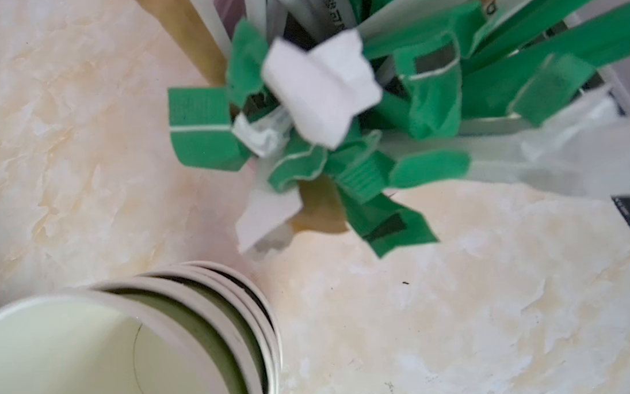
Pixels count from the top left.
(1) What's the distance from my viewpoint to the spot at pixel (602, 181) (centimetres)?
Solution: Looks like 8.3 centimetres.
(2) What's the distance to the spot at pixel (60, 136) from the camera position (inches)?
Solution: I'd estimate 11.3 inches.
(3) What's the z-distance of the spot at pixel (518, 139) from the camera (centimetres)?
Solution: About 9.2 centimetres.
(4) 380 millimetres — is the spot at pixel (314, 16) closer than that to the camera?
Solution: Yes
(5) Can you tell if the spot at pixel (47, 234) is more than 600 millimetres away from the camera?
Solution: No
